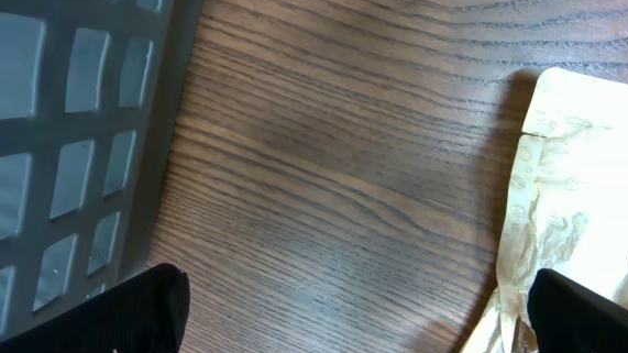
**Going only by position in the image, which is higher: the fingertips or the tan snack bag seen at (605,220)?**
The tan snack bag seen at (605,220)

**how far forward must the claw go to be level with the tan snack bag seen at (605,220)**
Around 0.030 metres

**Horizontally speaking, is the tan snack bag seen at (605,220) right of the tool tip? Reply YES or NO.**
YES

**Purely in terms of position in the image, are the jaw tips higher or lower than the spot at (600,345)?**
Higher

